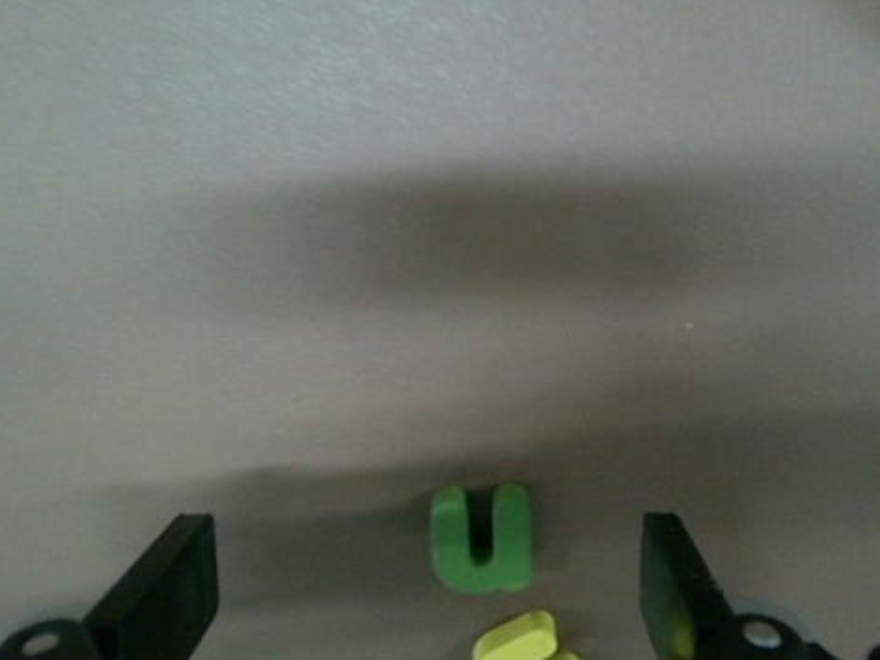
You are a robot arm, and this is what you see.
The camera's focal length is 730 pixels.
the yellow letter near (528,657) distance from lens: 0.175 m.
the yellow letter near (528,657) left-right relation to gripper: Right.
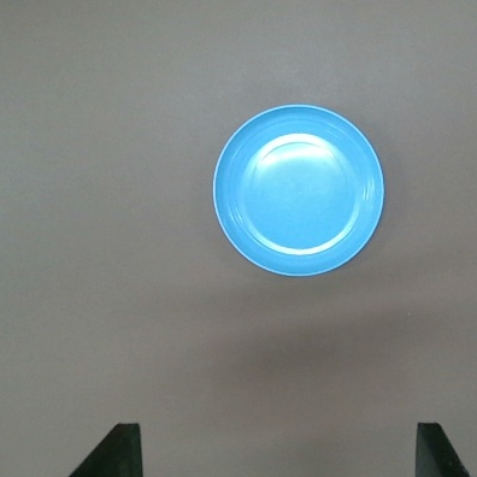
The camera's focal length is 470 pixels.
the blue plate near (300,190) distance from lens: 0.557 m.
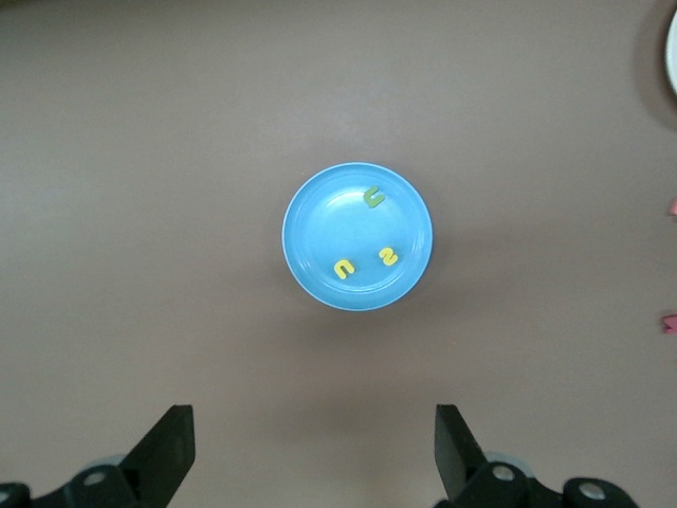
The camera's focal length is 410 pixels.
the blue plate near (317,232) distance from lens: 0.557 m.
